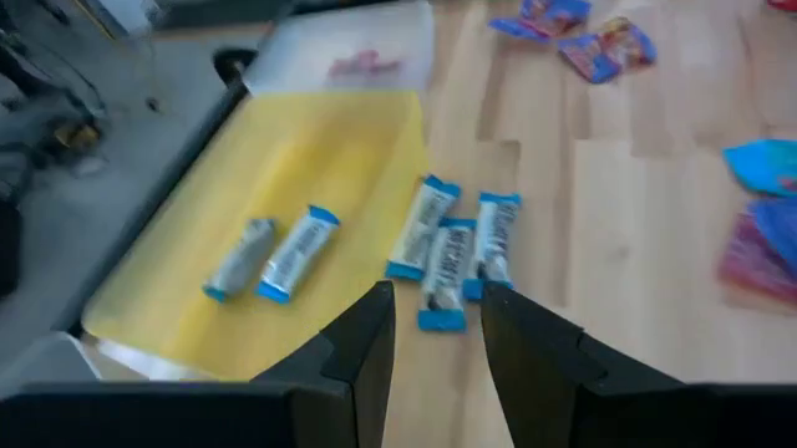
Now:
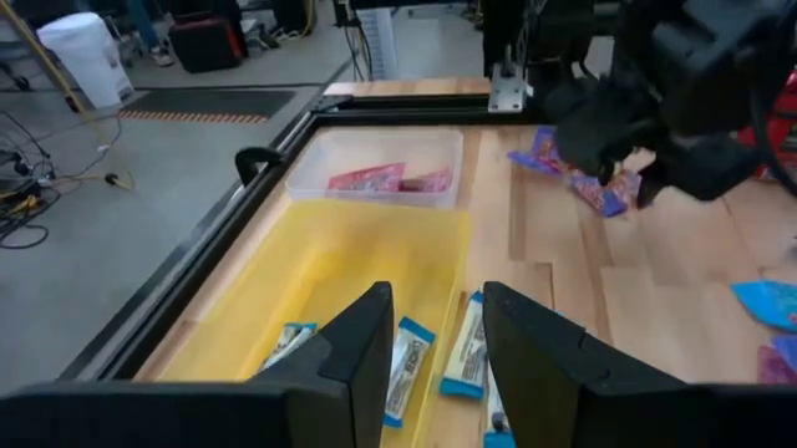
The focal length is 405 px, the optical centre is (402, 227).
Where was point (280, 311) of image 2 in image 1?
[248, 209]
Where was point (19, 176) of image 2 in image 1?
[73, 108]
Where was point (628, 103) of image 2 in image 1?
moved
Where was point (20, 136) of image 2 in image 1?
[67, 71]
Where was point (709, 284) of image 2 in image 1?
[697, 150]
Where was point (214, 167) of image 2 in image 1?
hidden
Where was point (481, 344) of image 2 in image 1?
[426, 228]
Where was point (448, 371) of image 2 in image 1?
[393, 255]
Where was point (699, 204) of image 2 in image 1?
[712, 54]
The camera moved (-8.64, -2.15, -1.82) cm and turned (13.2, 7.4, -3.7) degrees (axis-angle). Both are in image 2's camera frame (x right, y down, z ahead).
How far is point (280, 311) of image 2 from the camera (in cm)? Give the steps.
Same point in image 1: (248, 209)
Lens distortion: small
Corrected for the turn = (248, 209) rotated by (-13.2, -7.4, 3.7) degrees = (180, 292)
Shift in x = 180 - 280 = -100 px
Pixels from centre = 180 - 402 = -222 px
Depth = (focal length × move right - pixels from centre × move ahead) / shift = (405 × (-8.64) - (-222) × (-1.82)) / (-100) = (-3499.2 - 404.04) / (-100) = -3903.24 / (-100) = 39.0 cm
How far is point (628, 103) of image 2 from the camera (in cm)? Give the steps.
Same point in image 1: it moved, so can't triangulate
Depth by eye ≈ 32.2 cm
